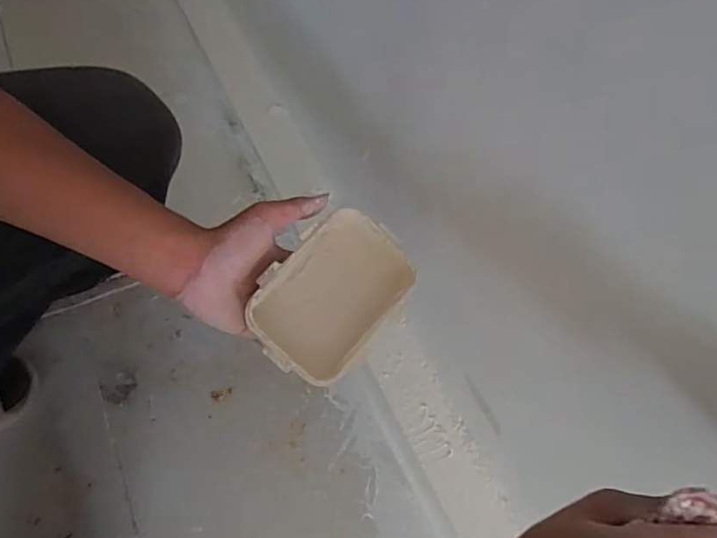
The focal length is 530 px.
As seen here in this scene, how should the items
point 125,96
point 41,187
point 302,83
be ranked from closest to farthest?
point 41,187
point 125,96
point 302,83

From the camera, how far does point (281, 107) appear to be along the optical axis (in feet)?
2.74

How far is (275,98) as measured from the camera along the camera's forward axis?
84.1 centimetres

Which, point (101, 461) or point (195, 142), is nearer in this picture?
point (101, 461)

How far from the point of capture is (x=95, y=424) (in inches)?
25.86

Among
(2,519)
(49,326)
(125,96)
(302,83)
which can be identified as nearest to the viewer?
(125,96)

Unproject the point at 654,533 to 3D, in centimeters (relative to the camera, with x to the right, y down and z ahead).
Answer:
(13.7, 12.3, 24.9)

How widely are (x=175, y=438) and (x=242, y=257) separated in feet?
1.22

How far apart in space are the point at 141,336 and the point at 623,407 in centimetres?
61.5

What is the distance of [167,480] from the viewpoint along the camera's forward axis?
64.5 centimetres

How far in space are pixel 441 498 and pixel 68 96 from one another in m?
0.58

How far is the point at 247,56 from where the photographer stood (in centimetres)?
88.8

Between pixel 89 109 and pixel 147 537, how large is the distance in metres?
0.49

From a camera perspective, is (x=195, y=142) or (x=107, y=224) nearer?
(x=107, y=224)

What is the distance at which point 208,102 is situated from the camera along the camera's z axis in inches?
34.91

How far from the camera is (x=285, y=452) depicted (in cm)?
68.0

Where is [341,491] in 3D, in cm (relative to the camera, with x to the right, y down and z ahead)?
(-2.2, 28.5, 66.7)

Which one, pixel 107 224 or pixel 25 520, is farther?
pixel 25 520

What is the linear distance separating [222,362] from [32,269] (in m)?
0.31

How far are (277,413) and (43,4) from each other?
1081 mm

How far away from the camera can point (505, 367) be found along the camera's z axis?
656 mm

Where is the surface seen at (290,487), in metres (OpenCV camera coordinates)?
(-0.087, 0.279, 0.661)

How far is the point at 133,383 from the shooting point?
2.276 ft
